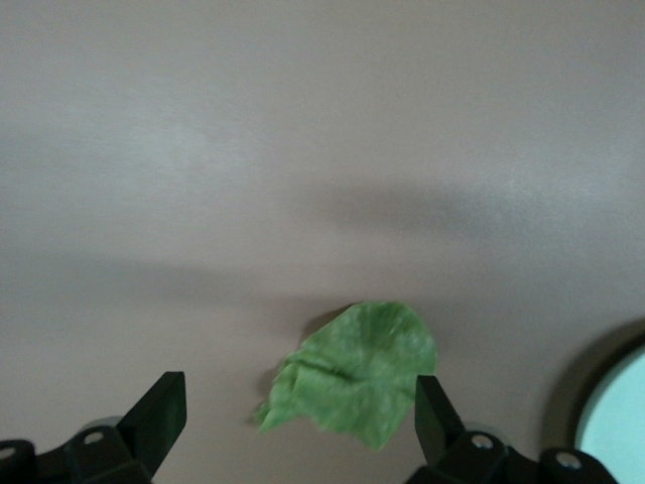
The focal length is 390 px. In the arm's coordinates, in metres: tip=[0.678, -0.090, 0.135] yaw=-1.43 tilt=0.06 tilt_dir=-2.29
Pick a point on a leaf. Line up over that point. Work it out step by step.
Leaf: pixel (353, 374)
Where the gripper would land: (304, 303)
Offset right in the picture ≈ 0.035 m
Offset up in the picture ≈ -0.053 m
Picture right, in the arm's axes = (cos(yaw), sin(yaw)) = (cos(-1.43), sin(-1.43)) = (0.140, -0.990)
Picture up, in the arm's axes = (-sin(yaw), cos(yaw)) = (0.990, 0.140)
Move = offset right * picture right + offset up * picture up = 0.035 * (0.140, -0.990) + (-0.053) * (0.990, 0.140) = (-0.048, -0.042) m
Goal = tip + move = (0.678, -0.090) + (-0.048, -0.042) = (0.630, -0.132) m
Length of the move = sqrt((-0.048)^2 + (-0.042)^2) = 0.064 m
Lined up to begin with (within 0.02 m)? 0.064 >= 0.02, so no
